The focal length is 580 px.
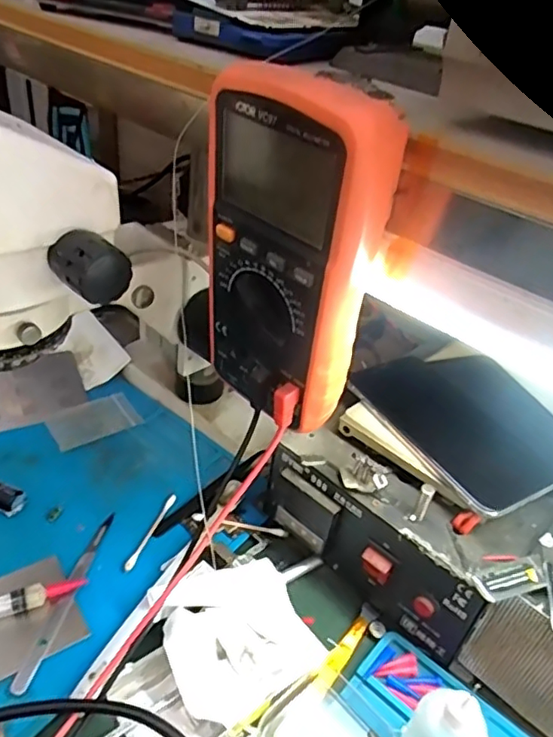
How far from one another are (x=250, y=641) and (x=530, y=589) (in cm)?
16.6

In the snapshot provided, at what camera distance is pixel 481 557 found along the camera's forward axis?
336 mm

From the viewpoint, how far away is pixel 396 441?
0.38 m

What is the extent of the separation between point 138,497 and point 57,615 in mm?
103

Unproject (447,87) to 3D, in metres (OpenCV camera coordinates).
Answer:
(0.077, -0.126, 0.260)

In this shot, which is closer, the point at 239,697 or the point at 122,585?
the point at 239,697

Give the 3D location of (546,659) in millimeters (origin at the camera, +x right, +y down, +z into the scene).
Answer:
(148, 159, 317)

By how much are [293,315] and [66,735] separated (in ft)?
0.81

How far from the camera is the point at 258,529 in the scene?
434 mm

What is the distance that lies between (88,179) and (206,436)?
0.26m

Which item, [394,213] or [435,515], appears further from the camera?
[435,515]

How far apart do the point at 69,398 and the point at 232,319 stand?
10.20 inches

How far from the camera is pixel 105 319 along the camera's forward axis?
64.0 centimetres

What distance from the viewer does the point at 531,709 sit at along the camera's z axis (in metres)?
0.34

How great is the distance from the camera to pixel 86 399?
529mm

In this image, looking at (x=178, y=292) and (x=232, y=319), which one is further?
(x=178, y=292)

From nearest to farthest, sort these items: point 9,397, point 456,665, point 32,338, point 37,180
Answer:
1. point 37,180
2. point 32,338
3. point 456,665
4. point 9,397

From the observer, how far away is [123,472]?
0.46 m

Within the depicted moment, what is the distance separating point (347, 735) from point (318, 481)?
145 mm

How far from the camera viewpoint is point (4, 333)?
32.0 cm

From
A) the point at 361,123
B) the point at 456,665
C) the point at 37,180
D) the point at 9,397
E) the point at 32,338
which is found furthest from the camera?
the point at 9,397

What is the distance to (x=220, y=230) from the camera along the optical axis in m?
0.29

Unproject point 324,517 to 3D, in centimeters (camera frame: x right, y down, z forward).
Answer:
(3.2, 10.0, 38.9)
